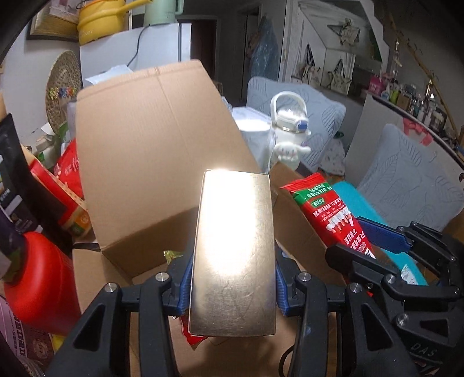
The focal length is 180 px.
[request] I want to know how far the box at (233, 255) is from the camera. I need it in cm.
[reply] 8.7 cm
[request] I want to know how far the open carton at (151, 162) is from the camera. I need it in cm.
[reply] 18.9 cm
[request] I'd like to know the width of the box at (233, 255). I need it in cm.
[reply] 4.2 cm
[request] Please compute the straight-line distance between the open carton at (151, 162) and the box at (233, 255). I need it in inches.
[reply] 6.1 in
